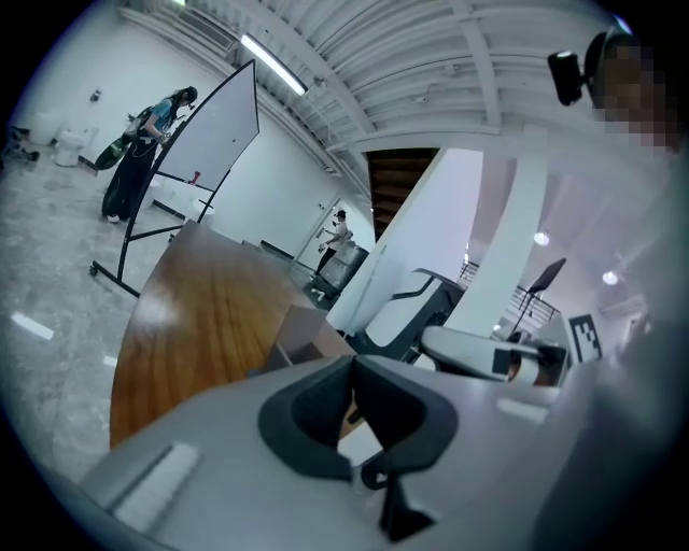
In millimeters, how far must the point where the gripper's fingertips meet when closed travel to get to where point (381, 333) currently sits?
1324

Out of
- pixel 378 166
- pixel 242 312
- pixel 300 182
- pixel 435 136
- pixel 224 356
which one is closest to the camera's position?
pixel 224 356

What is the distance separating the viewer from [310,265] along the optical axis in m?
3.751

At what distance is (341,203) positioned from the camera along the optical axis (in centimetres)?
367.4

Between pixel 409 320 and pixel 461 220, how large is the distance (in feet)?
6.221

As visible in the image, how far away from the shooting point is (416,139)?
4.590 feet

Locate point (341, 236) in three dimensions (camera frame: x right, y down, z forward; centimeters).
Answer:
(-8.6, -78.8, 319.4)

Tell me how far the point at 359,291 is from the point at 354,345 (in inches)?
20.44

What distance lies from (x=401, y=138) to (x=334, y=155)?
1.528 meters

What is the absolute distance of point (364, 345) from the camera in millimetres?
1357

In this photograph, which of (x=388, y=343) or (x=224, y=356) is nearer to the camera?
(x=224, y=356)

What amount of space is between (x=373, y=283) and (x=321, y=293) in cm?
90.4

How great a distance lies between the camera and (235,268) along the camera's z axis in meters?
0.522

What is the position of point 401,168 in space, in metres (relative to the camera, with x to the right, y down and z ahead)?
(0.805, -1.576, 2.068)

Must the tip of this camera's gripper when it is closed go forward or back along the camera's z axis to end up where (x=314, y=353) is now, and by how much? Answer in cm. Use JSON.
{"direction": "forward", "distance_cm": 14.8}

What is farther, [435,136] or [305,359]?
[435,136]

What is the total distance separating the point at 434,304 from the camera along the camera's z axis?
3.675 ft

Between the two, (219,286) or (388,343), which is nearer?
(219,286)

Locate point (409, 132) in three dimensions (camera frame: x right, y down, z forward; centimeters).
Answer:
(69.1, -155.6, 136.5)

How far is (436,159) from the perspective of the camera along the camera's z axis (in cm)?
134.2

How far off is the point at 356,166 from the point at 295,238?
192.9cm

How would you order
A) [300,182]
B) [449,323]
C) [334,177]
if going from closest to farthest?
[449,323] < [300,182] < [334,177]

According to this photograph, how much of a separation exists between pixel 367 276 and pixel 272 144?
9.655 ft

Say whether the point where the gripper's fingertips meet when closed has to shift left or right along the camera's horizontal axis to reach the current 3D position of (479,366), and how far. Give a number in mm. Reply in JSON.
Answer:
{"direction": "right", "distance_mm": 97}

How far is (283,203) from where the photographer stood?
9.591 feet

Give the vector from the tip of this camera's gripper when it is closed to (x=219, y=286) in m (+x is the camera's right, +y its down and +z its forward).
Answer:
(-0.343, -0.023, 0.255)

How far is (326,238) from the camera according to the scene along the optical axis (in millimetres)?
3752
